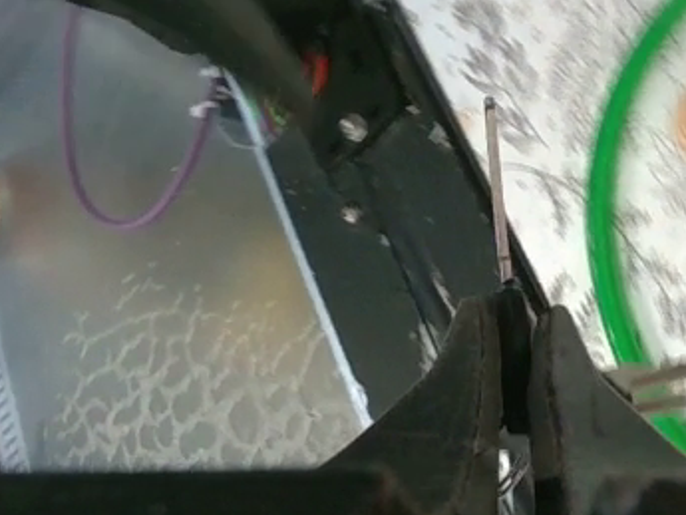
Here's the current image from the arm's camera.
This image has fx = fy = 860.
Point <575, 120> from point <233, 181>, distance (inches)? 9.9 inches
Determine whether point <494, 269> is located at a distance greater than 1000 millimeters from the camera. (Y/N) N
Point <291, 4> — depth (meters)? 0.497 meters
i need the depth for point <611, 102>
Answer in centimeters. 37.6 centimeters
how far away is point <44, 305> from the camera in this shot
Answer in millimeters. 735 millimeters
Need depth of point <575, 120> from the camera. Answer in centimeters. 40.0 centimeters
